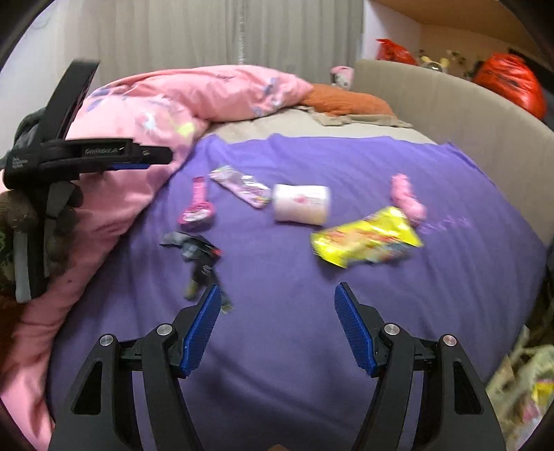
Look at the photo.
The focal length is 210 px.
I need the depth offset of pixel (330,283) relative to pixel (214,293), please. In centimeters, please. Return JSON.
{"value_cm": 10.5}
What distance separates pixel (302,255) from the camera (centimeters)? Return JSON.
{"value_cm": 24.3}
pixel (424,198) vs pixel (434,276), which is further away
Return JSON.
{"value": "pixel (424,198)"}
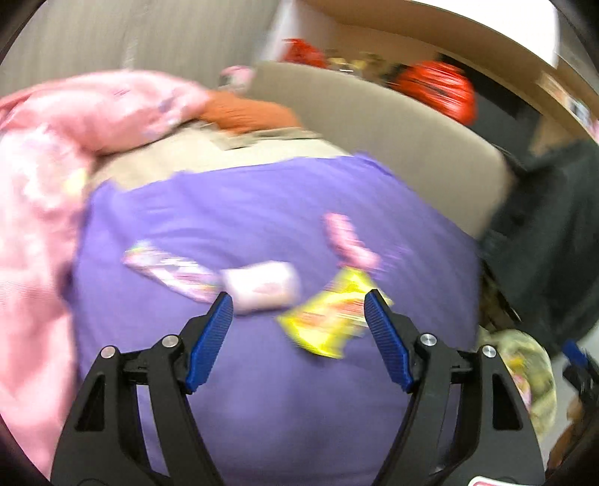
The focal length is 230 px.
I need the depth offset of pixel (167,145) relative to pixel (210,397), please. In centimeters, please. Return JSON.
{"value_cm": 36.2}
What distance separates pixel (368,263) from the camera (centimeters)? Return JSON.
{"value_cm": 33.0}
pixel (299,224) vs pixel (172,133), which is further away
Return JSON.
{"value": "pixel (172,133)"}
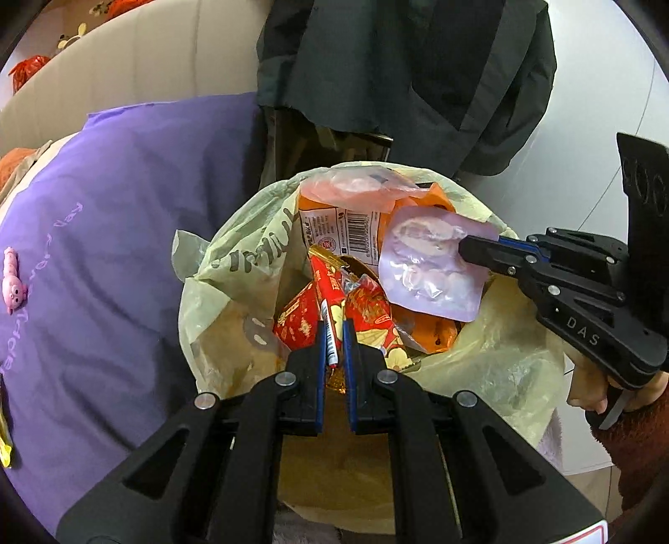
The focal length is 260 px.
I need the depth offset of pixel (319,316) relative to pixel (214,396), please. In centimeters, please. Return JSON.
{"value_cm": 6.5}
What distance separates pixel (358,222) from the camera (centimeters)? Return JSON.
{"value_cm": 17.5}
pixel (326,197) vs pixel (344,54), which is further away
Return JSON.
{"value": "pixel (344,54)"}
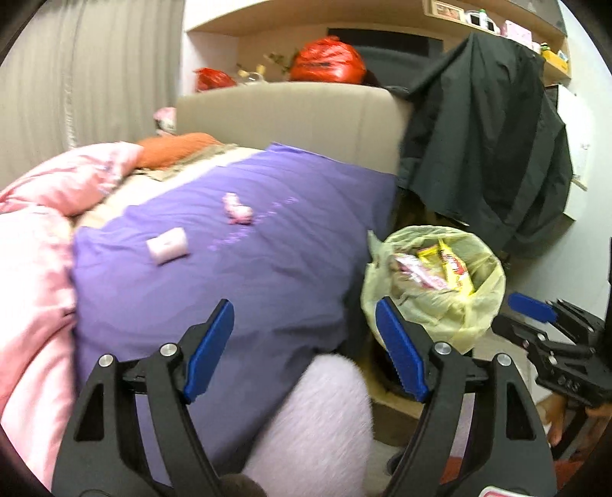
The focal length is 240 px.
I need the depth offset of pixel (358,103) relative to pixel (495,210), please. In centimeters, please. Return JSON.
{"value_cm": 28.7}
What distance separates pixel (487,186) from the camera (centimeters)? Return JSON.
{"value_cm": 49.6}
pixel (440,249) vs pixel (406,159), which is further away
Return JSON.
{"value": "pixel (406,159)"}
